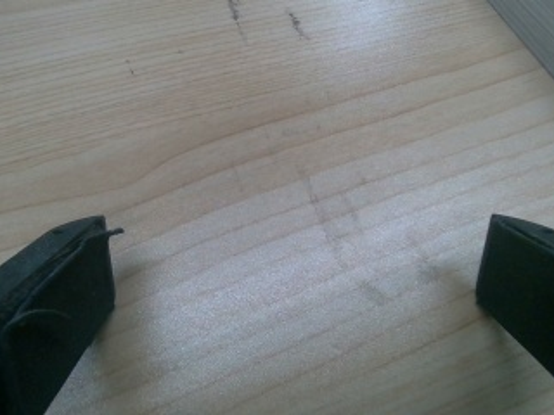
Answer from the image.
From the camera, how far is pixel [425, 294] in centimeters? 9.9 cm
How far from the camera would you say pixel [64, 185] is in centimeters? 10.7 cm
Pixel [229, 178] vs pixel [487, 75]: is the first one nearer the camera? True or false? True
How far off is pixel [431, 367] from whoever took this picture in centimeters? 9.2 cm
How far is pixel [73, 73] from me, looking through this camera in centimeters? 12.6 cm
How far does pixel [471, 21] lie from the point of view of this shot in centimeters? 14.6 cm
